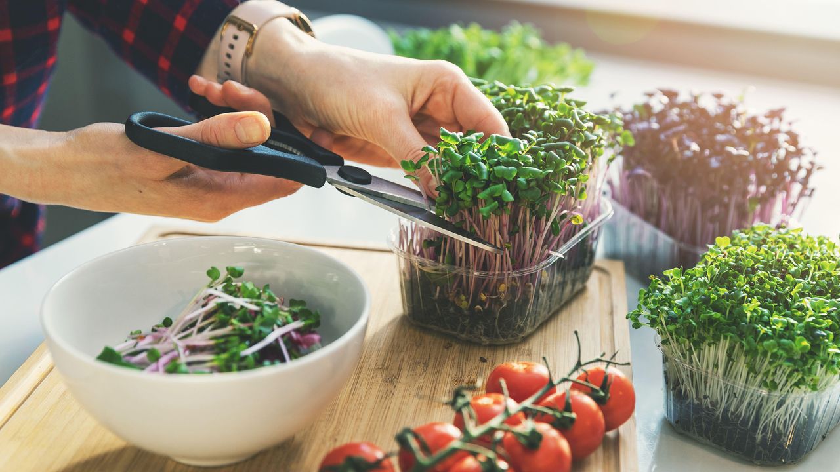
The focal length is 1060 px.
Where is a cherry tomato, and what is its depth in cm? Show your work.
Position in the image: (581, 423)
Opposite edges: (554, 394), (597, 448)
Span in the image = √((597 - 554)² + (448 - 394)²) = 69 px
True span ≈ 3.2 cm
Distance from the camera = focal length × true span / span in the image = 1060 × 3.2 / 69 = 49.2 cm
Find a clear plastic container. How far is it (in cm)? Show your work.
Position in the image: (497, 290)
Opposite edges: (404, 309), (590, 271)
Span in the image = √((590 - 404)² + (309 - 271)²) = 190 px
True span ≈ 10.8 cm
Distance from the camera = focal length × true span / span in the image = 1060 × 10.8 / 190 = 60.3 cm
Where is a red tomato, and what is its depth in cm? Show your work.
Position in the image: (542, 454)
Opposite edges: (504, 450), (571, 453)
Span in the image = √((571 - 504)² + (453 - 450)²) = 67 px
True span ≈ 2.9 cm
Distance from the camera = focal length × true span / span in the image = 1060 × 2.9 / 67 = 45.9 cm
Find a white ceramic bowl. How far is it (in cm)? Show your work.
Position in the image: (203, 398)
Opposite edges: (48, 345), (361, 345)
Span in the image = 361 - 48 = 313 px
True span ≈ 14.1 cm
Distance from the camera = focal length × true span / span in the image = 1060 × 14.1 / 313 = 47.8 cm
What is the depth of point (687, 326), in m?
0.514
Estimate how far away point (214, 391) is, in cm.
44.3
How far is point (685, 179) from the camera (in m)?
0.698
